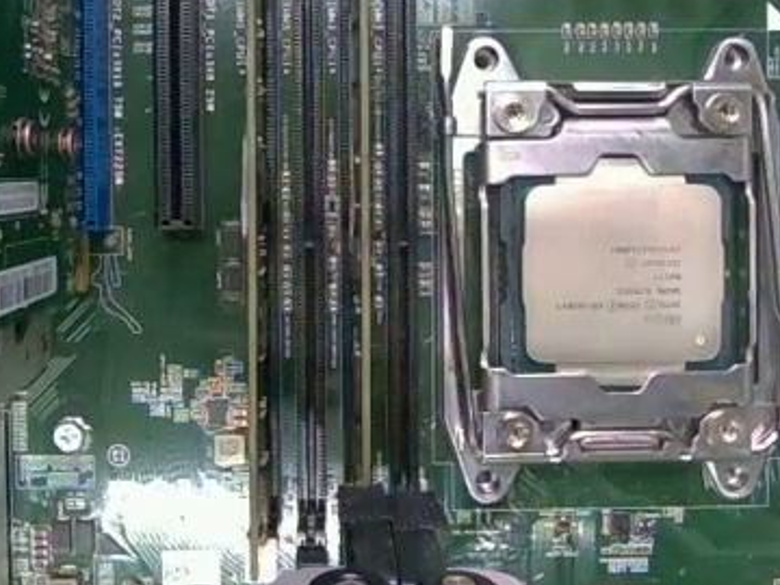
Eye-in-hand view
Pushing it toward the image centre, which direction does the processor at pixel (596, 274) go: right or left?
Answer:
Left.
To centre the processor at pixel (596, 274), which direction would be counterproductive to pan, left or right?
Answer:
Left.
